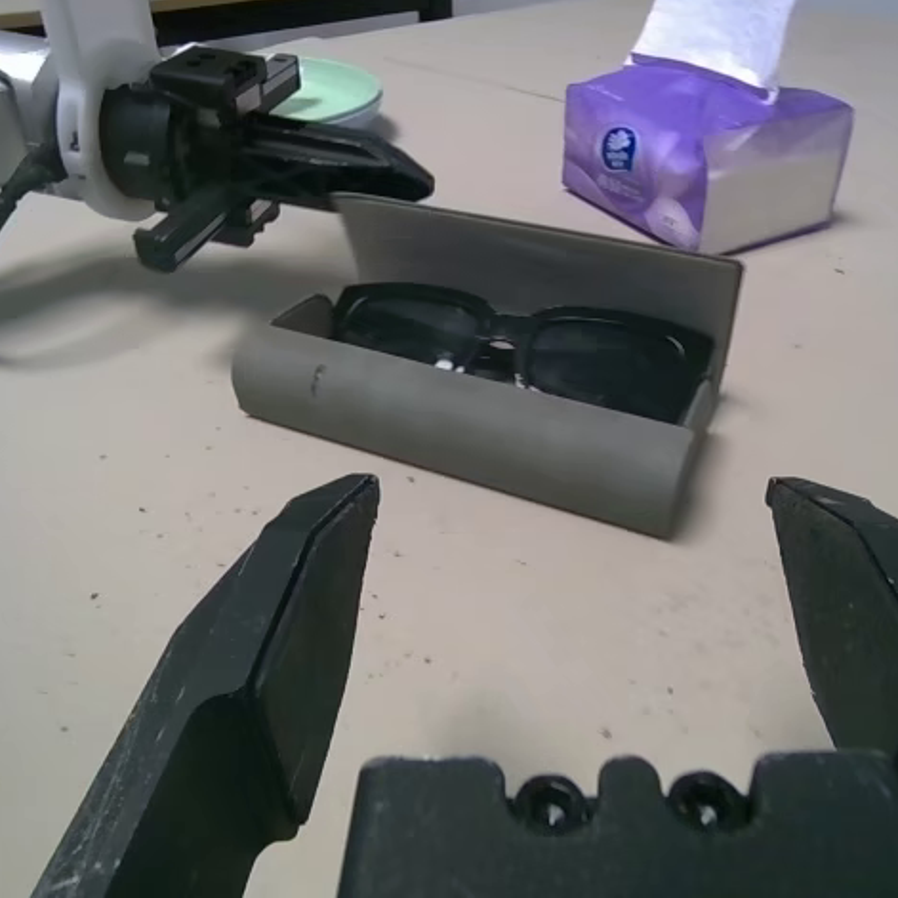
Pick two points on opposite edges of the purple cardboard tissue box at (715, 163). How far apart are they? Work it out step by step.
Actual span ≈ 14.4 cm
Edge pixels: (565, 132), (836, 188)
Span in pixels = √((836 - 565)² + (188 - 132)²) = 277 px
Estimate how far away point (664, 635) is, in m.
0.186
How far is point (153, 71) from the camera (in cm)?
26.1
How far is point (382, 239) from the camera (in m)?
0.290
